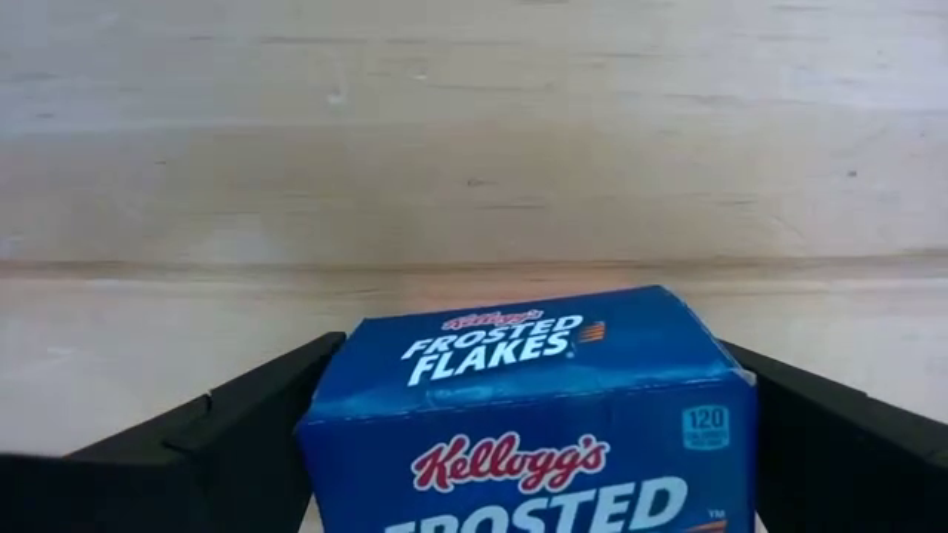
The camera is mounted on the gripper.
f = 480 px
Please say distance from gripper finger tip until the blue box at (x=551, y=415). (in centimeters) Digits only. 3.6
